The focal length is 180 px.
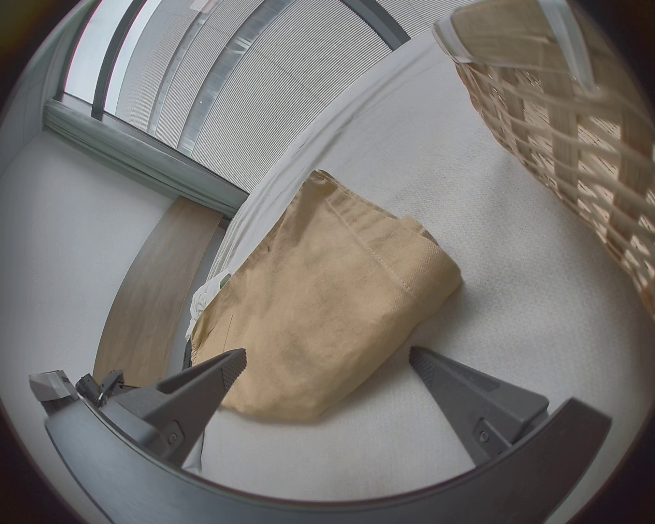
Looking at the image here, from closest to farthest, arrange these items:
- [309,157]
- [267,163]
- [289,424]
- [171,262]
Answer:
[289,424]
[309,157]
[171,262]
[267,163]

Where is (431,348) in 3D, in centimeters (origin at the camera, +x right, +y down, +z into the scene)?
(5.1, 4.2, 7.3)

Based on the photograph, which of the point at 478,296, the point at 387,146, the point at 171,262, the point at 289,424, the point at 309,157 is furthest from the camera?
the point at 171,262

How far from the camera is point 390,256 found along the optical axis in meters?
0.084

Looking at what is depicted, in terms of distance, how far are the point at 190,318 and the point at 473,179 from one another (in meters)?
1.195

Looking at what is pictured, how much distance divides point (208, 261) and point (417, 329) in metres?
1.321

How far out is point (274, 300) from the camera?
0.187m

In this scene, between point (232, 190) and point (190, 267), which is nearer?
point (190, 267)

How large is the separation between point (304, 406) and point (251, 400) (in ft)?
0.223

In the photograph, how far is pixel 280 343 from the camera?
12.1cm

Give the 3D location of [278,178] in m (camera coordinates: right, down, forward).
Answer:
(-0.155, -0.269, 0.522)

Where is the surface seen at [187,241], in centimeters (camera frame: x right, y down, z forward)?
(-92.5, -14.3, 98.2)

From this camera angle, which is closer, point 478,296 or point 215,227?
point 478,296

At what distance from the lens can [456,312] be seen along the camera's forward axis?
71mm

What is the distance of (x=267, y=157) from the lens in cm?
104.4

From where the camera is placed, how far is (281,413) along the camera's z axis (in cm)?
10.5

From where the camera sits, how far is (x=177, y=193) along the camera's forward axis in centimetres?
101.7

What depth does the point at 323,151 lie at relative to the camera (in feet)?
1.028

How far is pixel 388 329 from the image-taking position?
2.88 inches

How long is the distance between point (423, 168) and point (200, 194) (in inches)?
56.42

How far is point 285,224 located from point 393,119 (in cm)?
20.5

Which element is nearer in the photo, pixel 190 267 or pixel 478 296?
pixel 478 296

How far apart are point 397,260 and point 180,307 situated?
3.750 ft
